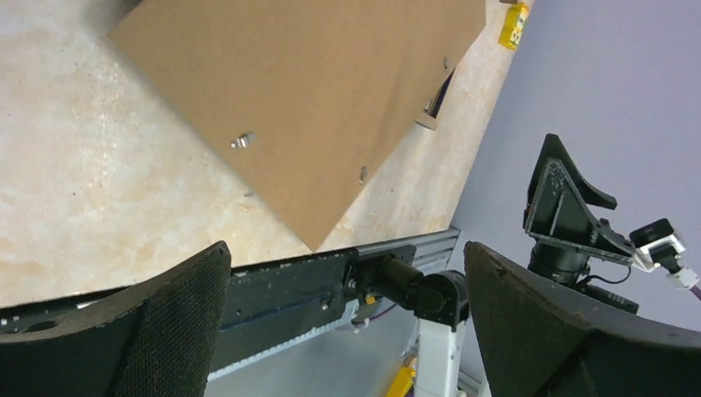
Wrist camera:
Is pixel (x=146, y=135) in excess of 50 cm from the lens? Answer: no
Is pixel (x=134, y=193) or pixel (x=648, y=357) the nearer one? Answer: pixel (x=648, y=357)
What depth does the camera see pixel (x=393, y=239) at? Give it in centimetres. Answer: 65.2
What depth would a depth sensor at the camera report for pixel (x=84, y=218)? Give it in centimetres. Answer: 26.7
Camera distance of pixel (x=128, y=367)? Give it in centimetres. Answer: 7.9
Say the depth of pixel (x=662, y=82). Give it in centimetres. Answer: 67.9
